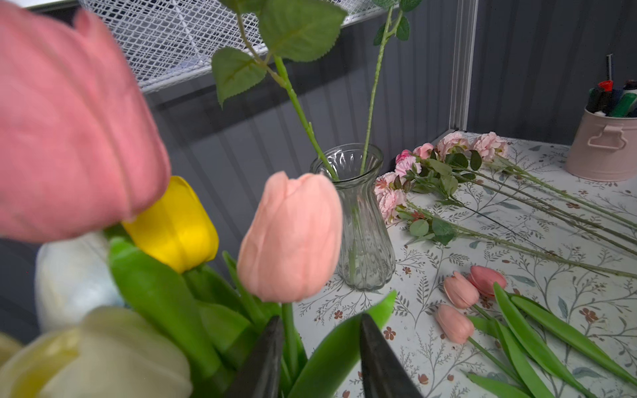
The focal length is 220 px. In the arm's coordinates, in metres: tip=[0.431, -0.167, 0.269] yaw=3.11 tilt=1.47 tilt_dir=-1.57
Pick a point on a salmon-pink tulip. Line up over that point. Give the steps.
Salmon-pink tulip: pixel (290, 237)
Spot straight below the gripper: (318, 324)
Error right in the picture ≈ 0.004 m
Error up in the picture ≈ -0.001 m
Picture right, in the arm's axes = (cos(yaw), sin(yaw)) = (cos(3.11), sin(3.11)) = (-1.000, 0.032)
Picture up, in the arm's axes = (-sin(yaw), cos(yaw)) = (-0.032, -1.000)
Move = error right × picture right + error up × picture up = 0.004 × (-1.000, 0.032) + (-0.001) × (-0.032, -1.000) = (-0.004, 0.001) m
Target = tip + move = (0.431, -0.167) + (-0.004, 0.001) = (0.427, -0.166) m
Distance to move = √((-0.004)² + 0.001²) = 0.004 m
Lined up before the move (within 0.02 m)? 0.004 < 0.02, so yes
